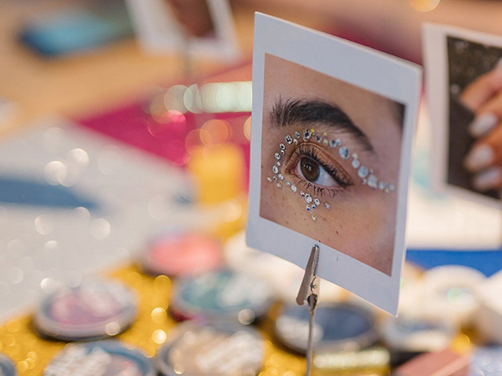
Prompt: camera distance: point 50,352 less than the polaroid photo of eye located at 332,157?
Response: no

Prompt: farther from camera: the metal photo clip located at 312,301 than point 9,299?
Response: no

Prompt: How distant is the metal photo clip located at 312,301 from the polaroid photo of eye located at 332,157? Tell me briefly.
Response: Best guess: 69 millimetres.

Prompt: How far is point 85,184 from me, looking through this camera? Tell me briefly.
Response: Roughly 864 millimetres.

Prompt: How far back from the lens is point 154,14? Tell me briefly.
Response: About 853 millimetres.

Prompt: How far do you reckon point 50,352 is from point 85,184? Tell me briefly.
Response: About 196 millimetres.

